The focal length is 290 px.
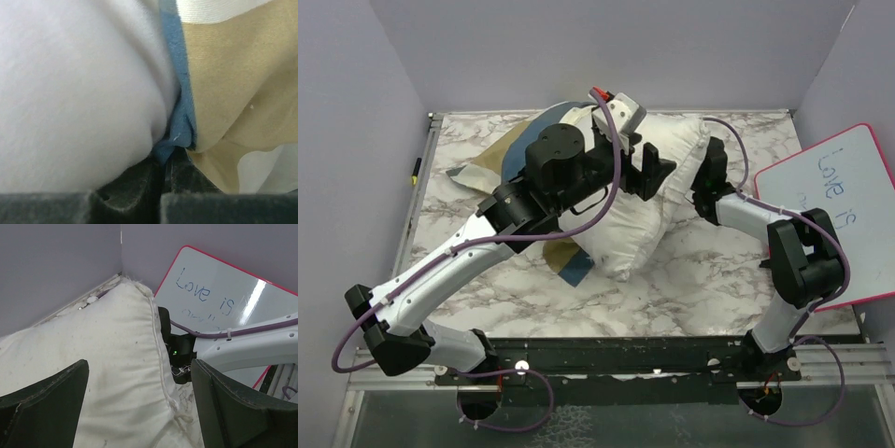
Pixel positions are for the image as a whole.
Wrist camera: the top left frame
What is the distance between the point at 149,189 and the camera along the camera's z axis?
8.3 centimetres

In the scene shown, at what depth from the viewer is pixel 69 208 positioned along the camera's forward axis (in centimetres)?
3.4

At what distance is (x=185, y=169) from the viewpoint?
9.5 cm

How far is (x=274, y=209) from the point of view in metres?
0.03

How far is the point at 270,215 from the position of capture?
3.1 cm

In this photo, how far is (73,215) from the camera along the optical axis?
33mm

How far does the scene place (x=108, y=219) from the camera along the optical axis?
0.141ft
